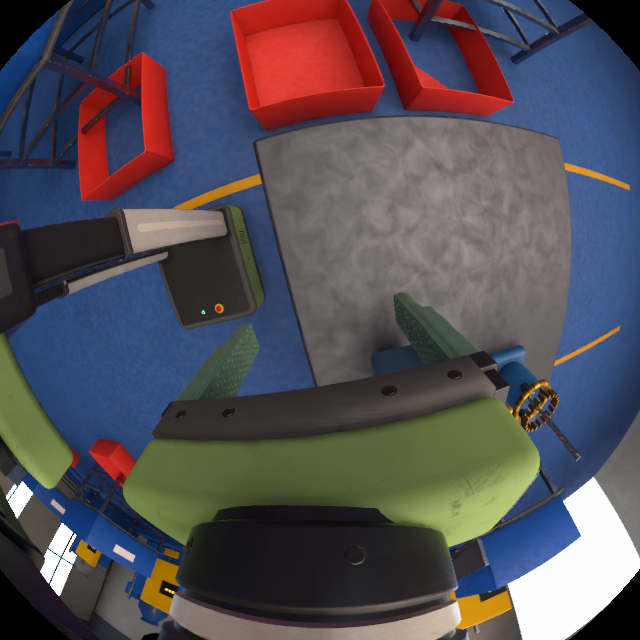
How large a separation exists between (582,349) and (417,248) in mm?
2846

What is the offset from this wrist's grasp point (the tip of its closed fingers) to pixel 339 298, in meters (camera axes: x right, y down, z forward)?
(0.043, -0.052, 0.388)

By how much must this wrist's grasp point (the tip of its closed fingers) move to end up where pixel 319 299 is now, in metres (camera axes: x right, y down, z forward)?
(-0.004, -0.050, 0.390)

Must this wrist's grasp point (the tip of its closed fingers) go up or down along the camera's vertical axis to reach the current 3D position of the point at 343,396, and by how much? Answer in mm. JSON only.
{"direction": "down", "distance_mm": 20}

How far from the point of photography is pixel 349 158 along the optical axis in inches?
17.74

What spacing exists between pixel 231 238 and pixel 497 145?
1072mm

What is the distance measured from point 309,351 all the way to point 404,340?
251 millimetres

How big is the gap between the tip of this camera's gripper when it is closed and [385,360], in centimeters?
35.3

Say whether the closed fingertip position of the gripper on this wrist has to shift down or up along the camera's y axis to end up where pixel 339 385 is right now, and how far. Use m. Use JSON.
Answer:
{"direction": "down", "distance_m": 0.019}

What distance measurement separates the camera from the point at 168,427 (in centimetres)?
6.7

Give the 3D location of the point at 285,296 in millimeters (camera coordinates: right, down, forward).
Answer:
(-201, -137, 1407)

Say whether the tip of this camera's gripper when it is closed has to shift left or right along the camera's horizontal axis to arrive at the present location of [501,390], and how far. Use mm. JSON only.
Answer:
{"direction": "right", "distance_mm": 59}

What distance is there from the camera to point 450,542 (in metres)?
0.041

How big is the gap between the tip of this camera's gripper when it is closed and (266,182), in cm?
43.8

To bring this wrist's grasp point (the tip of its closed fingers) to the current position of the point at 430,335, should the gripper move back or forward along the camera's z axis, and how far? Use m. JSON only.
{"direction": "back", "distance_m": 0.076}

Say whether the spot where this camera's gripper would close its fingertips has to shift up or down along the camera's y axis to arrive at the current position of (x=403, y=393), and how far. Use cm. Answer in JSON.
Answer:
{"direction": "down", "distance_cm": 1.9}

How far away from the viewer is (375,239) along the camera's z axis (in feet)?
1.704

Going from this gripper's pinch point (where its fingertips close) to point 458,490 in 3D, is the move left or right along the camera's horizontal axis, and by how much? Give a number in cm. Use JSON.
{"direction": "right", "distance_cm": 2.3}

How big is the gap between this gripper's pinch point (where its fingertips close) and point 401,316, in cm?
5.9

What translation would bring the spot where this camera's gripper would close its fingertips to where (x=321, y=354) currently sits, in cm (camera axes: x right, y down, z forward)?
(0.1, 8.8, 44.6)
